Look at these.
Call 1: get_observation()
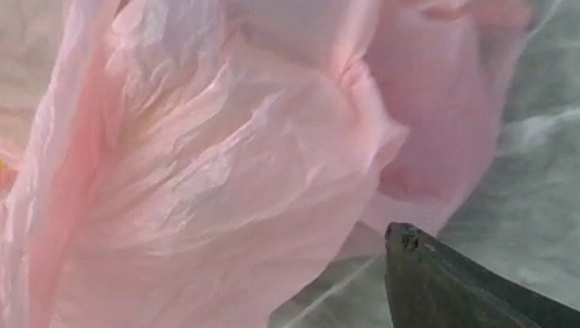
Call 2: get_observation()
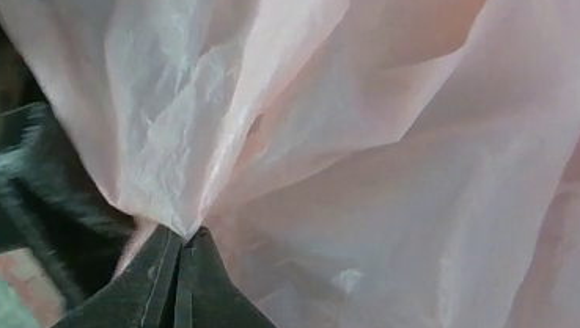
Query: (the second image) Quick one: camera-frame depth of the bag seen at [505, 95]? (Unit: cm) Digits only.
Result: 18.5
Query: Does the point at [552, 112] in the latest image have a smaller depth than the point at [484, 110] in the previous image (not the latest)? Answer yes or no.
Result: Yes.
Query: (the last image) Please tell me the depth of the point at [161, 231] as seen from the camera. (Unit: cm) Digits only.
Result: 13.4
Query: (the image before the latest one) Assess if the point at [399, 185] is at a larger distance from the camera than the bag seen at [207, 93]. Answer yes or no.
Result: Yes.
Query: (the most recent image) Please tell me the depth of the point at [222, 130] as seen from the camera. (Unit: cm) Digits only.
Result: 14.8
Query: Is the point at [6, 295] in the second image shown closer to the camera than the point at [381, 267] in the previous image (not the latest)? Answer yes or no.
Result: No.
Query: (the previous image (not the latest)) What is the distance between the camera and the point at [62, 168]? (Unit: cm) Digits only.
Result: 18.3
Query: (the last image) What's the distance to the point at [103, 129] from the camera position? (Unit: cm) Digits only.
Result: 15.7
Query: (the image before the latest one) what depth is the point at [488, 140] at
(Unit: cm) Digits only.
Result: 28.4
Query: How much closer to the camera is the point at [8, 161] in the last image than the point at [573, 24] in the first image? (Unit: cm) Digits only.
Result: 15.5
